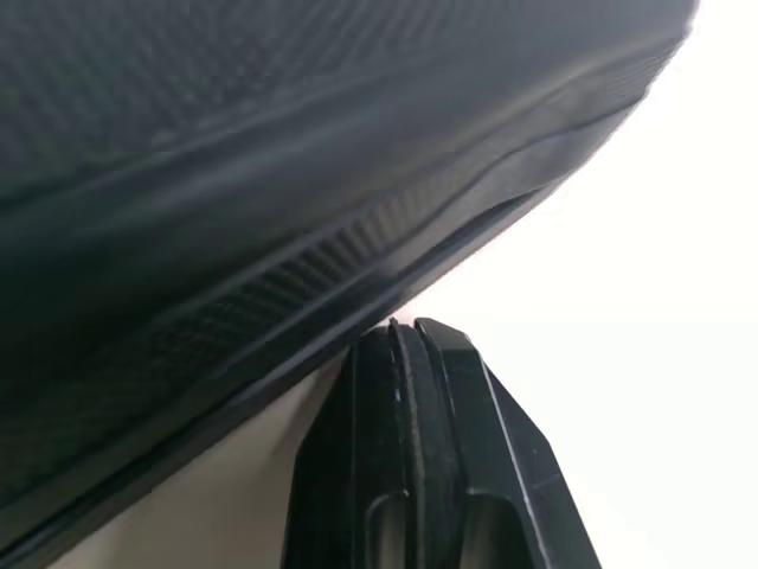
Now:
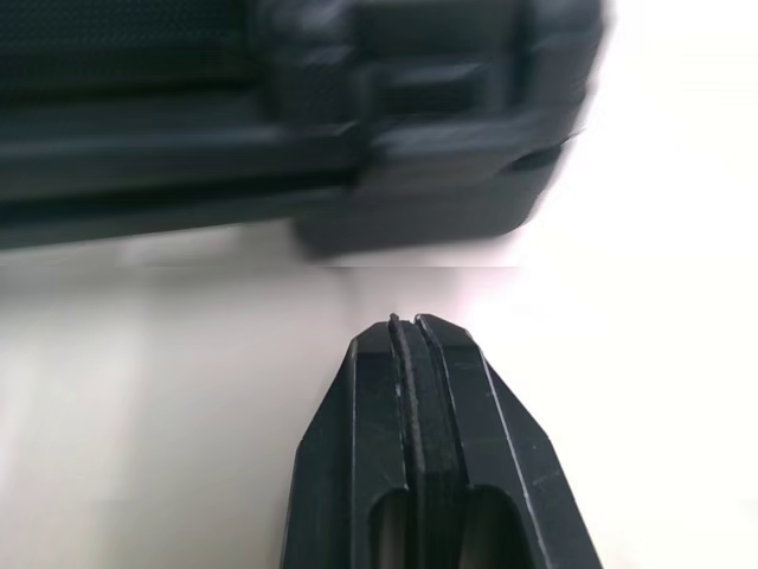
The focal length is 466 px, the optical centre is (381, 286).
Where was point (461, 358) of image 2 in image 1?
on the gripper
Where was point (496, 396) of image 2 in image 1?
on the gripper
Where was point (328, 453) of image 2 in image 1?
on the gripper
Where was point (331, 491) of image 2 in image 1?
on the gripper
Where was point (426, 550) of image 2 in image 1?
on the gripper
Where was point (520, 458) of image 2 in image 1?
on the gripper
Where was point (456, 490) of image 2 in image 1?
on the gripper
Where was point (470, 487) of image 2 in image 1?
on the gripper
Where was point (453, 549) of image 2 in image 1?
on the gripper
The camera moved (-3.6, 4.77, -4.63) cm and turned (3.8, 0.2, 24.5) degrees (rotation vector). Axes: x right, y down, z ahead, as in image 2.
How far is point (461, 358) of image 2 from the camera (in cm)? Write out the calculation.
Same point in image 1: it moves with the camera, so can't triangulate
Depth by eye: about 7.1 cm
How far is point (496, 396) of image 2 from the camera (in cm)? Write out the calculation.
Same point in image 1: it moves with the camera, so can't triangulate
Depth by eye: about 6.7 cm
